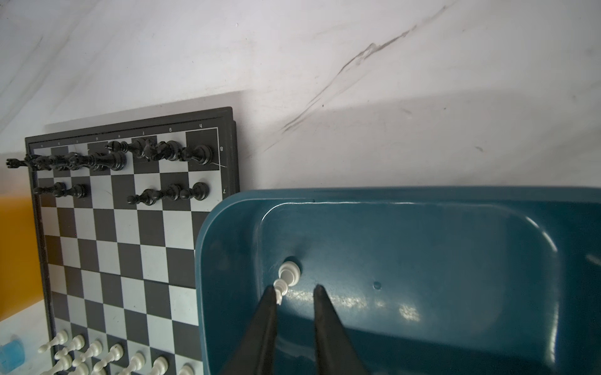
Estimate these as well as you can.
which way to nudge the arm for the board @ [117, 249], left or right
left

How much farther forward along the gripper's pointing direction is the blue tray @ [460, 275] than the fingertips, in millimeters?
roughly 43 millimeters

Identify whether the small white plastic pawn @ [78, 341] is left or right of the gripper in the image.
left

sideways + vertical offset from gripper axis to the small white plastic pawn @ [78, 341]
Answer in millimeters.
left: 267 millimeters and down: 205 millimeters

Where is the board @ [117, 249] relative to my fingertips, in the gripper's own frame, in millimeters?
left: 194 millimeters, down: 87 millimeters and forward: 118 millimeters

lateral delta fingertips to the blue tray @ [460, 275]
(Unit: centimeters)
right: 12.3 centimeters

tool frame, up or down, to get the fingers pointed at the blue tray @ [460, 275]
down

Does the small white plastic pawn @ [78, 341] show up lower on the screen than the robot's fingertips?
yes

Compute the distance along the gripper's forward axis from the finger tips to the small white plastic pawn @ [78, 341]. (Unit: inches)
roughly 3.5 inches

